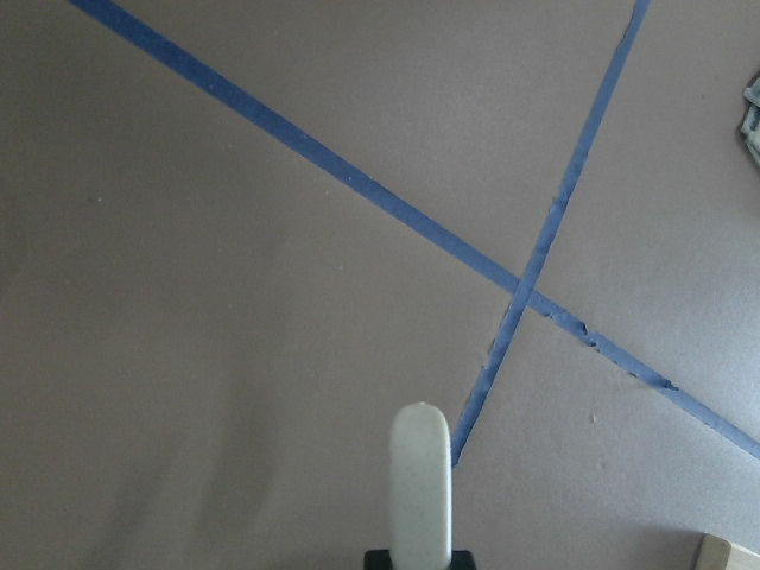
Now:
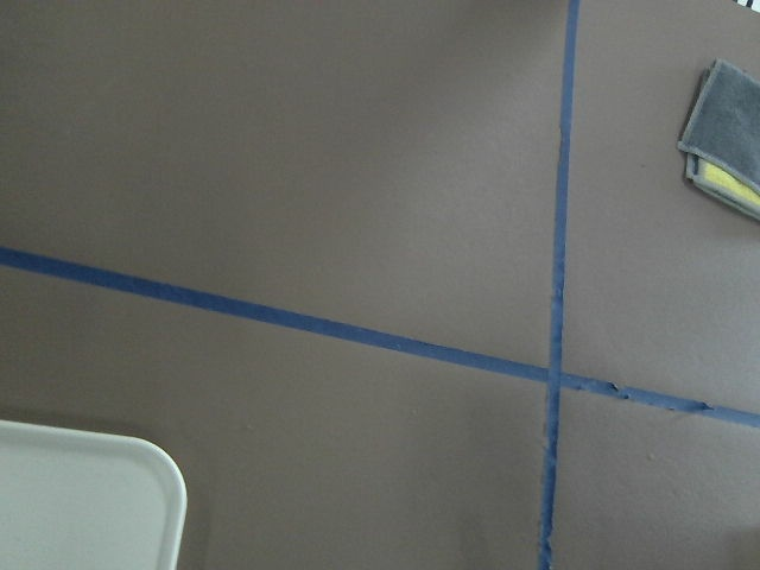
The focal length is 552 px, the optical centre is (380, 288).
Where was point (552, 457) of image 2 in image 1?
[487, 382]
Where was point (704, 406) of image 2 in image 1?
[667, 385]
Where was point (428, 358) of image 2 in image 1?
[384, 209]
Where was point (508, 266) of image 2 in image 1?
[518, 141]
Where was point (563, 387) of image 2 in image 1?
[529, 307]
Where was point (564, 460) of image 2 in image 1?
[500, 389]
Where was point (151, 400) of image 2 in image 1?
out of view
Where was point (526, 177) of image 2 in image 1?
[576, 45]
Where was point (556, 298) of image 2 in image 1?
[558, 202]
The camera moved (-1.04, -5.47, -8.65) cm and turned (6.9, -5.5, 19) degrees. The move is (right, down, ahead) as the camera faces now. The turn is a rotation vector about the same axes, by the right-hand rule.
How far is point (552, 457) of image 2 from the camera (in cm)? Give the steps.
Match in image 1: (487, 382)
Lens distortion: small
Without the rotation = (487, 382) rotated by (-6.9, 5.5, -19) degrees = (583, 403)
Parallax in y = 403 - 457 = -54 px
Pixels from centre = 403 - 288 = 115 px
Depth = (focal length * move down - pixels from centre * move ahead) / parallax = (552 * (-5.47) - 115 * (-8.65)) / (-54) = (-3019.44 - (-994.75)) / (-54) = -2024.69 / (-54) = 37.5 cm
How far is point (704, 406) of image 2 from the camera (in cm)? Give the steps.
Match in image 1: (667, 385)
Lens distortion: small
Without the rotation = (667, 385) rotated by (-6.9, 5.5, -19) degrees = (773, 345)
Parallax in x = 773 - 704 = 69 px
Pixels from centre = 773 - 380 = 393 px
Depth = (focal length * move right - pixels from centre * move ahead) / parallax = (552 * (-1.04) - 393 * (-8.65)) / 69 = (-574.08 - (-3399.45)) / 69 = 2825.37 / 69 = 40.9 cm
